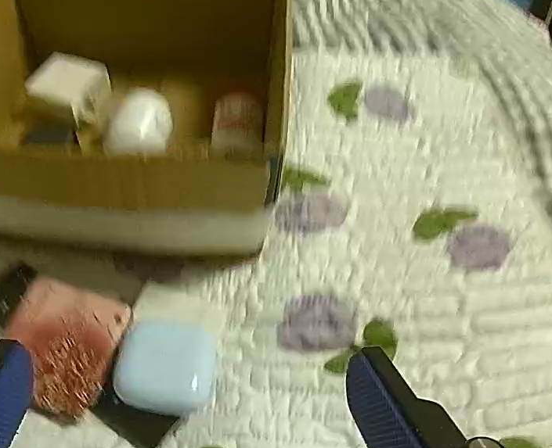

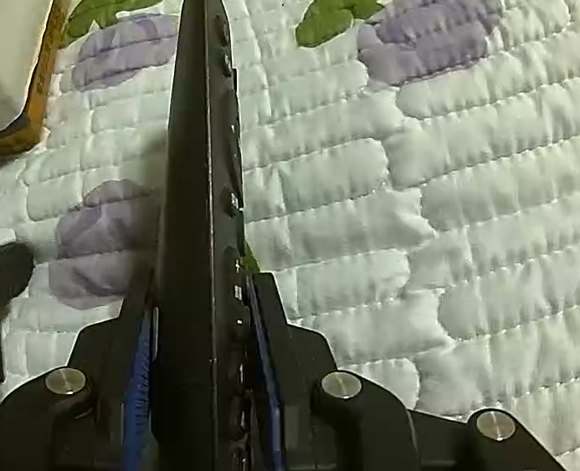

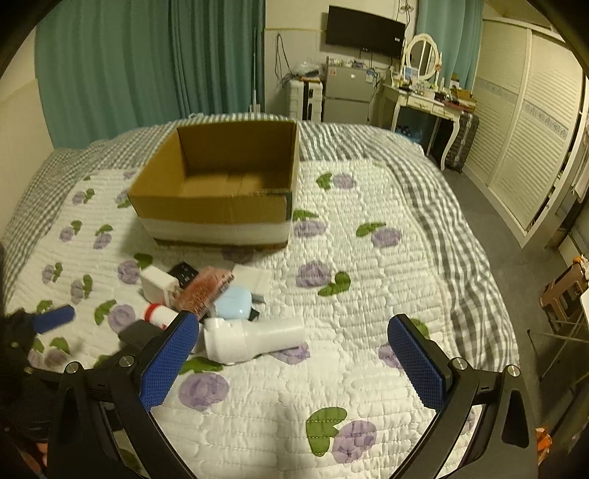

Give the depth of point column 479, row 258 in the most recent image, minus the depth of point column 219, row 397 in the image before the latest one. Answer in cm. 19.0cm
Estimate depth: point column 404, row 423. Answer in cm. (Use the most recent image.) 14.3cm
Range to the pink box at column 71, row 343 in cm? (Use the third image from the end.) 23.7cm
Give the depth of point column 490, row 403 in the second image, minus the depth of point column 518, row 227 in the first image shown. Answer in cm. -20.2cm
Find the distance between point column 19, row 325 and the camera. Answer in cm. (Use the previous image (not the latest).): 14.1cm
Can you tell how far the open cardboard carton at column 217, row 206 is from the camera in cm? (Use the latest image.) 24.3cm
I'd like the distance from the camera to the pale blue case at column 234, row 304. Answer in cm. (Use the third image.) 23.7cm
